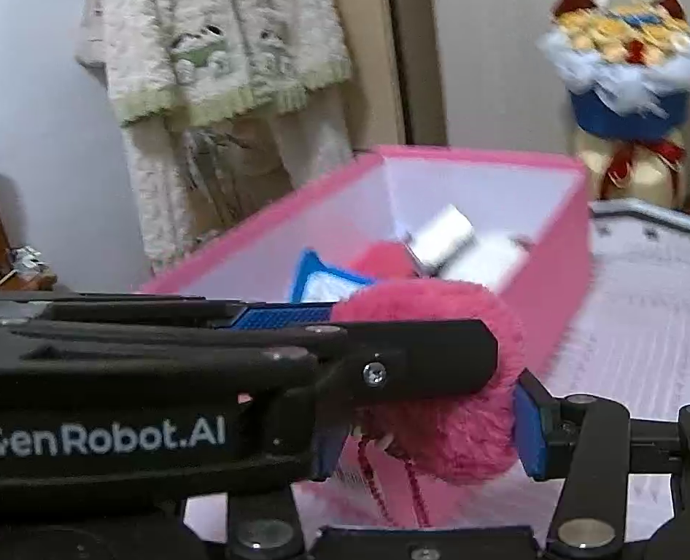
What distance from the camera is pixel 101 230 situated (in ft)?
5.15

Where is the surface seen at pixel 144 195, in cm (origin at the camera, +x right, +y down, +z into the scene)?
(-42.5, -17.0, 107.6)

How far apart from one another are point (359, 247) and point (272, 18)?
32.53 inches

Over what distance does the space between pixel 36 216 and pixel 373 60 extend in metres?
1.04

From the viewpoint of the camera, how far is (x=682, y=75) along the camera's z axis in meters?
0.62

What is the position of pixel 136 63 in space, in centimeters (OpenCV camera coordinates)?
(-40.1, -39.4, 90.6)

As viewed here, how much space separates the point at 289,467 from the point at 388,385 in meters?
0.04

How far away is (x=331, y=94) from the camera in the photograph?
1300mm

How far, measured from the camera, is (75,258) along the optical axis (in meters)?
1.51

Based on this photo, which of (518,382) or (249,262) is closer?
(518,382)

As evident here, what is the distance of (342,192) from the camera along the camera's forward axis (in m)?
0.47

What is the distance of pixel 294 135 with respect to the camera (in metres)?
1.33

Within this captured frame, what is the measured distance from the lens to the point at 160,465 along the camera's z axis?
0.07 metres

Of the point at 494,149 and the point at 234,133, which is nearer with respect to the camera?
the point at 494,149

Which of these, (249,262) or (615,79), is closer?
(249,262)

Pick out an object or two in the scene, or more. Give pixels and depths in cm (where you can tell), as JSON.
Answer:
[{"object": "thin beaded pink cord", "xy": [368, 469]}, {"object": "bouquet", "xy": [631, 55], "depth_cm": 64.1}]

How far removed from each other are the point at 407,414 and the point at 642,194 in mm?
800

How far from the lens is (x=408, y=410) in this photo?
0.13 meters
